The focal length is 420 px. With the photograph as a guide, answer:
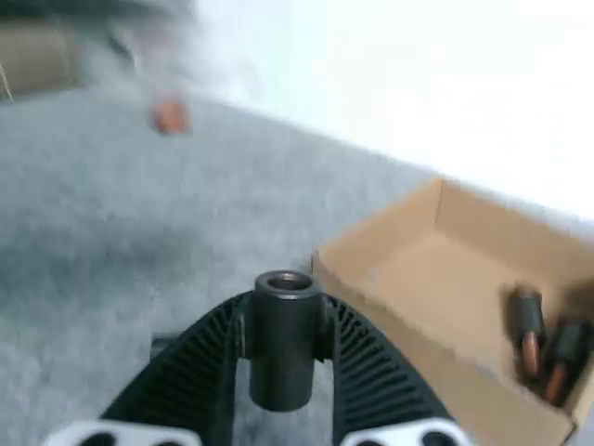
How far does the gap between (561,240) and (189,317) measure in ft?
0.86

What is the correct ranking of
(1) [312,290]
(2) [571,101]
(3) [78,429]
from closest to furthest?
(3) [78,429] → (1) [312,290] → (2) [571,101]

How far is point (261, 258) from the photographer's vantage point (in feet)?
1.09

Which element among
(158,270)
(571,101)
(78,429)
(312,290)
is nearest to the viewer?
(78,429)

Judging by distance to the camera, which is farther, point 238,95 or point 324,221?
point 238,95

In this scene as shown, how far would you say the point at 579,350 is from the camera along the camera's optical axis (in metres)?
0.24

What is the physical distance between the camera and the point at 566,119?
1.253 feet

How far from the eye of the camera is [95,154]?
1.485ft

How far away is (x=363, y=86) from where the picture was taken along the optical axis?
49.8 cm

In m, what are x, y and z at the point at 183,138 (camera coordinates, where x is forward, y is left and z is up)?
(0.507, 0.153, 0.102)

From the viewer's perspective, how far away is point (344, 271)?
0.30m

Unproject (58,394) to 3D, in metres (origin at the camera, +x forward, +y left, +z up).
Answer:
(0.221, 0.133, -0.090)

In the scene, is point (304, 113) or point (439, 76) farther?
point (304, 113)

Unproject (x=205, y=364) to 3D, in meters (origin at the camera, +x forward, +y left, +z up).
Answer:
(0.093, 0.023, -0.031)

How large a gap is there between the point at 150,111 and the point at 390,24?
33.1 centimetres

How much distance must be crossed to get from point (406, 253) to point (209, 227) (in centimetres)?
16.9

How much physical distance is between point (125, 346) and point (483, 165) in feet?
1.23

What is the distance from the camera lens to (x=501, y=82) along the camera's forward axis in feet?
1.32

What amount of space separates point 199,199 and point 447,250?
230mm

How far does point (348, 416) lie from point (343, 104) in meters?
0.48

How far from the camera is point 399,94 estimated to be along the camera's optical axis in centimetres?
47.3

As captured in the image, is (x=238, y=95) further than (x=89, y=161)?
Yes

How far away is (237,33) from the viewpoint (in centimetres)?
58.3
